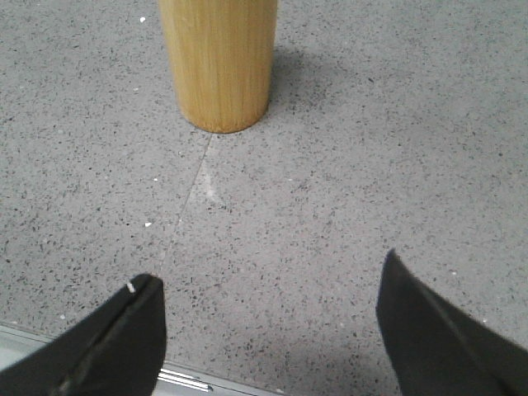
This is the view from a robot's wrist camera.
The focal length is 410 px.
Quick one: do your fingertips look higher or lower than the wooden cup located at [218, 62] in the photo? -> Lower
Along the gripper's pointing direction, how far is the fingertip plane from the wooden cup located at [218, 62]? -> Approx. 19.0 cm
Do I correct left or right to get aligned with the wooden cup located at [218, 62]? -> Left
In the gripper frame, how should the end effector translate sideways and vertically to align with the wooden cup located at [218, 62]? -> Left 3.4 cm, up 5.4 cm
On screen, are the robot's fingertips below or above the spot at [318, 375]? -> Above
